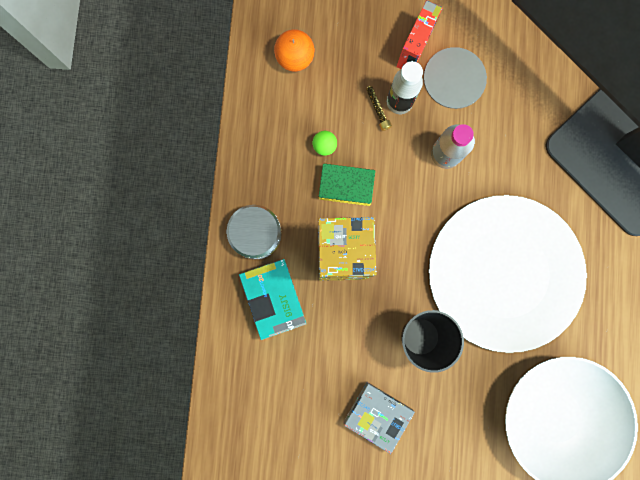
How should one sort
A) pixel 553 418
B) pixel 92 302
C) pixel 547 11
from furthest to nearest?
pixel 92 302 > pixel 553 418 > pixel 547 11

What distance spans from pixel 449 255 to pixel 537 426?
0.301 metres

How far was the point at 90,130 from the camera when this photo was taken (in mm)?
1942

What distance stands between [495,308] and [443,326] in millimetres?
105

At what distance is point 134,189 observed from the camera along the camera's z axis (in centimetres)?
192.3

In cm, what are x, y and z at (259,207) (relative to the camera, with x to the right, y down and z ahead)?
(-9.5, -5.1, 92.6)

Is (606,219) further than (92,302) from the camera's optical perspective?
No

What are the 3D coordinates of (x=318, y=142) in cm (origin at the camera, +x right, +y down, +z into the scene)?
(-0.2, -15.5, 93.5)

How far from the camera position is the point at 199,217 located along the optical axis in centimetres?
191.4

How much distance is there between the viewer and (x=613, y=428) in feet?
2.961

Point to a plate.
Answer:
[508,273]

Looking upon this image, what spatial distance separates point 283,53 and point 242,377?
20.44 inches

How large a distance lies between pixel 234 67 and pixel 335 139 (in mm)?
216

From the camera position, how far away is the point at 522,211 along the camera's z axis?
94.8 centimetres

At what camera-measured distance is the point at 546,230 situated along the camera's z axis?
0.948 m

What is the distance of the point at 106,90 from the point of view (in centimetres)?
195.6

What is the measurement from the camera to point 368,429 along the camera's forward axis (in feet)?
2.951

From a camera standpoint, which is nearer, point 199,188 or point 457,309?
point 457,309
